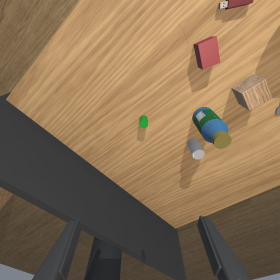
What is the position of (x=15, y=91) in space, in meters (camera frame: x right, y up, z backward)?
(-0.268, 0.105, -0.345)

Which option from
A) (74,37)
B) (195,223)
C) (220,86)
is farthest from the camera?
(195,223)

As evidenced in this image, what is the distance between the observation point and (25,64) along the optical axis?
116.4cm

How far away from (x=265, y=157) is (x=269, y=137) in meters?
0.066

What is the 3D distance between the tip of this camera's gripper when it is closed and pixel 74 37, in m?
0.326

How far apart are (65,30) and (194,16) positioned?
8.98 inches

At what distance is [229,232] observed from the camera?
2.336 metres

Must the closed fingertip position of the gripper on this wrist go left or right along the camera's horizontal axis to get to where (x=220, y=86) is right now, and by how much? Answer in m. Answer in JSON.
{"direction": "right", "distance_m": 0.169}

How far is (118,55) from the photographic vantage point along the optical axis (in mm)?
307

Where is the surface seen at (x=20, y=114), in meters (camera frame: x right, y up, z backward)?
(-0.272, 0.059, -0.364)

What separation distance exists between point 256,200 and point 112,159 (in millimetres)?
2234

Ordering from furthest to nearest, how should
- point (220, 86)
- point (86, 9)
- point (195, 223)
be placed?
point (195, 223) > point (220, 86) > point (86, 9)

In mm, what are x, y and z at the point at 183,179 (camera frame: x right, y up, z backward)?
(132, -120, -482)

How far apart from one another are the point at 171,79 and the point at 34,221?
2.746 m

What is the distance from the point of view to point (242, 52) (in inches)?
11.92

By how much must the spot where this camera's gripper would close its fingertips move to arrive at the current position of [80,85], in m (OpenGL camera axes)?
(-0.125, 0.173, -0.223)

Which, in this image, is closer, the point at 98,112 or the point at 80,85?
the point at 80,85

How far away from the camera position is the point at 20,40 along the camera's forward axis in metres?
1.087

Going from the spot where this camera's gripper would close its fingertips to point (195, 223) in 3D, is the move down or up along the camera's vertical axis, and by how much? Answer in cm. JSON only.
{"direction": "down", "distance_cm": 110.8}

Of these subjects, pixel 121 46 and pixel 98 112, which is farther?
pixel 98 112

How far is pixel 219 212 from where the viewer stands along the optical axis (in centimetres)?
208.3

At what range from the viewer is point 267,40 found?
0.292m

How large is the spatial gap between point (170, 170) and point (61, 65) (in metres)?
0.370

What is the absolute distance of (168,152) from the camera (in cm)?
42.8

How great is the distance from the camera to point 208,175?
0.472 meters

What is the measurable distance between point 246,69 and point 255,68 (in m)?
0.017
